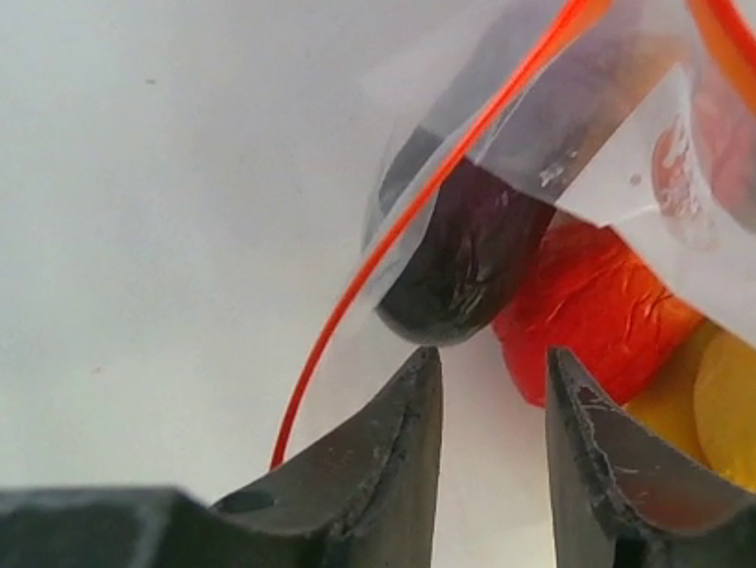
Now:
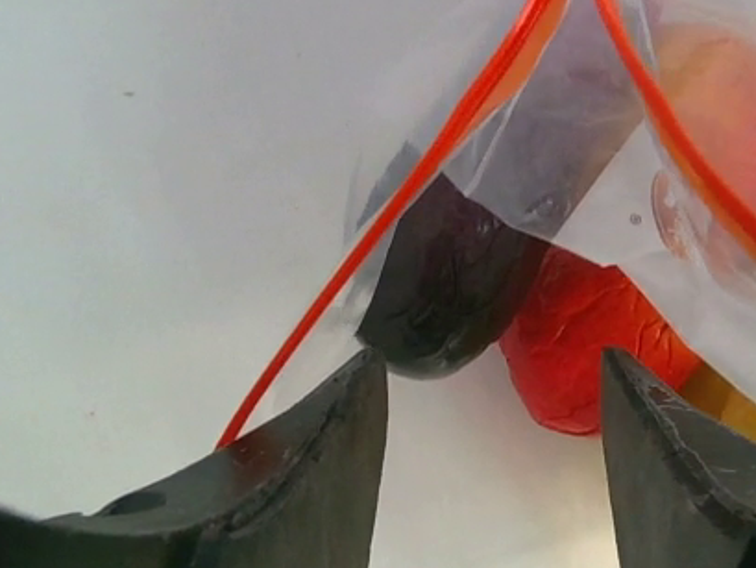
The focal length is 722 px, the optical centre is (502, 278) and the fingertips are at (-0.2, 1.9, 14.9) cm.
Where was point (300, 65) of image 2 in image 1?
[310, 63]
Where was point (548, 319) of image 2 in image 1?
[544, 299]
